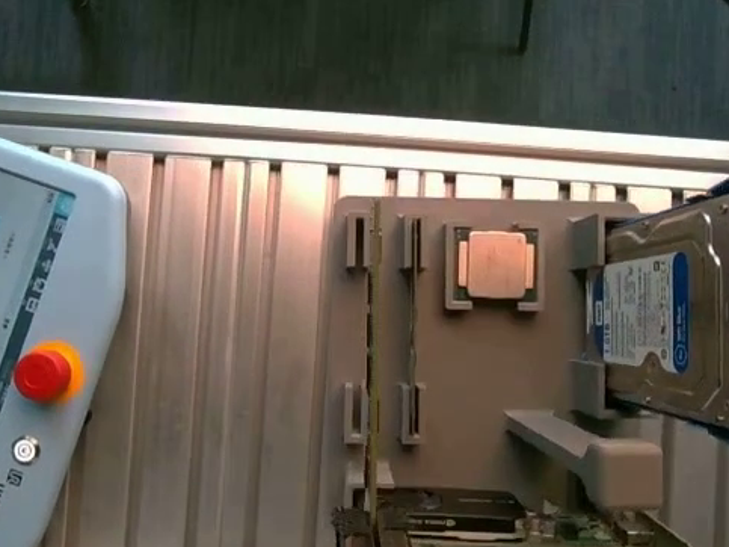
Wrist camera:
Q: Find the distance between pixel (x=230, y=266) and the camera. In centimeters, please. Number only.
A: 40.1
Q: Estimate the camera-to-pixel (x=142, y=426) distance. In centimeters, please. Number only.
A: 38.8
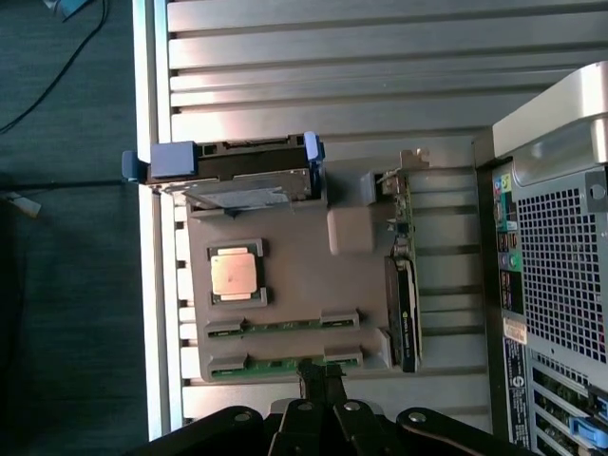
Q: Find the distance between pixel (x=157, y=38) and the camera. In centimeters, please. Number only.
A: 39.1
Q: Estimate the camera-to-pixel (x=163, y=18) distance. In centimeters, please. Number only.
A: 39.2
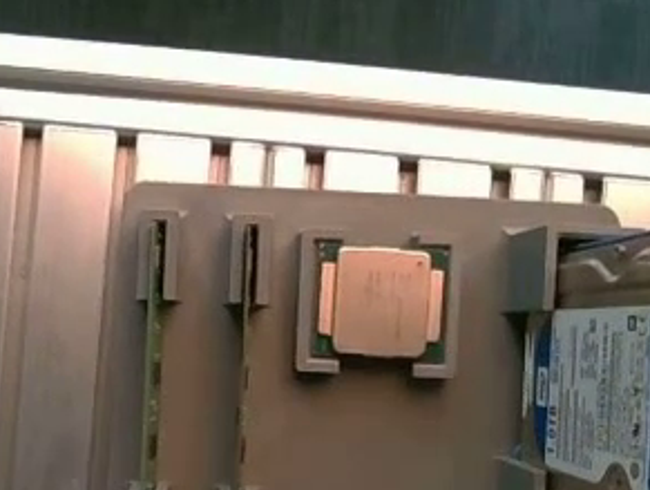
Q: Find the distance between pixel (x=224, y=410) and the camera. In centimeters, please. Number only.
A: 35.7
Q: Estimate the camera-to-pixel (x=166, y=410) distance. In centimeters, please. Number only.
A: 35.4
